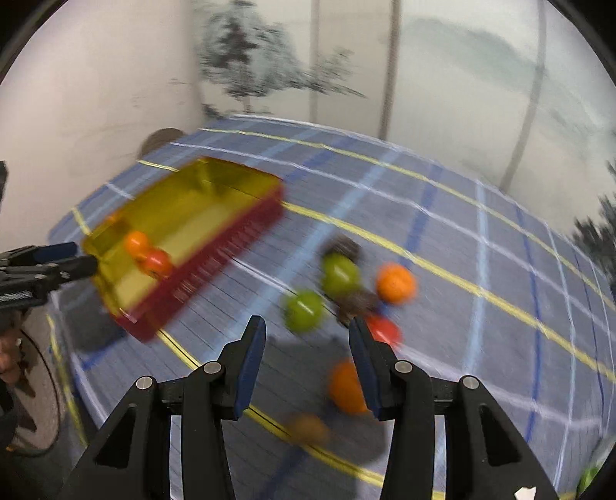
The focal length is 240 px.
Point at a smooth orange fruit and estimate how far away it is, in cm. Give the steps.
Position in the image: (396, 285)
Opposite edges: (396, 263), (396, 304)
Apparent size = 304 − 263 = 41 px
Physical size ≈ 3.7 cm
Distance = focal length × physical size ÷ apparent size = 240 × 3.7 ÷ 41 = 21.7 cm
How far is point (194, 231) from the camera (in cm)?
28.1
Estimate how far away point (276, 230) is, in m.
0.280
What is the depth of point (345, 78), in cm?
76.4
